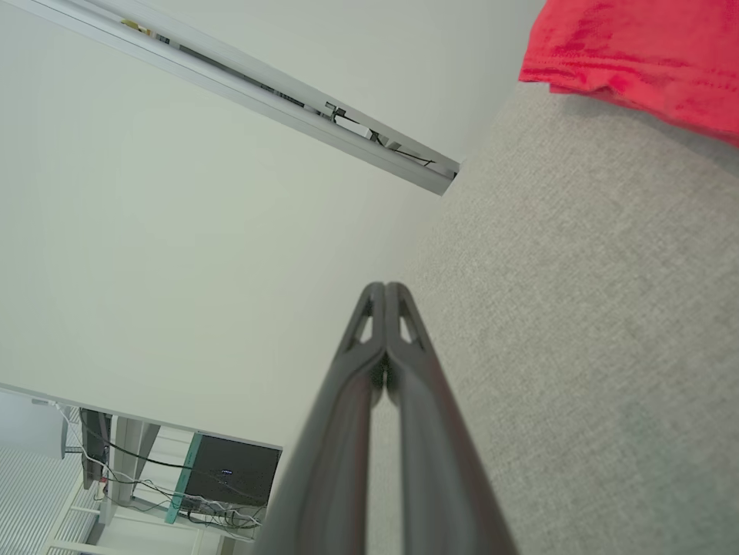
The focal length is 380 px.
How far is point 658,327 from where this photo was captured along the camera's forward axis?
0.134m

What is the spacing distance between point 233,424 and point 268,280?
1.862 ft

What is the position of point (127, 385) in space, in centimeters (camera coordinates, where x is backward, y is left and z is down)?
(-104.6, 65.0, 28.9)

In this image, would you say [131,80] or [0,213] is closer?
[131,80]

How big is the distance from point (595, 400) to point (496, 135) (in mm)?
252

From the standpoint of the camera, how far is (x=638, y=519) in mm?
122

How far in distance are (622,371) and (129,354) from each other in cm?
110.3

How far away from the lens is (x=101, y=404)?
1.085 m

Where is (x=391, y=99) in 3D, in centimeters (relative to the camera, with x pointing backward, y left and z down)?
(-61.9, -3.7, -29.4)

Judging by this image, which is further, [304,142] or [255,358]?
[255,358]

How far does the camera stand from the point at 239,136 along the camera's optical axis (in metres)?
0.660

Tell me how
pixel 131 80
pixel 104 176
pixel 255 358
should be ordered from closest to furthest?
pixel 131 80 → pixel 104 176 → pixel 255 358

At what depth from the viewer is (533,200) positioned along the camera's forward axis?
0.231m

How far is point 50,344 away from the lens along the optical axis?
37.40 inches

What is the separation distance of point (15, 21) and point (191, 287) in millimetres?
522

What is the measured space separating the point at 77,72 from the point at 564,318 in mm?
779

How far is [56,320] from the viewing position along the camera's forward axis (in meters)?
0.904

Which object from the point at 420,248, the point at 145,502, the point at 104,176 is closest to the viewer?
the point at 420,248

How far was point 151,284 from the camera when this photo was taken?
851 mm

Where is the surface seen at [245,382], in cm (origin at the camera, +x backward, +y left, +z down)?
(-105.1, 33.5, 28.4)

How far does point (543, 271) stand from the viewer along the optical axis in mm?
200

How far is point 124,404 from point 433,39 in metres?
1.190
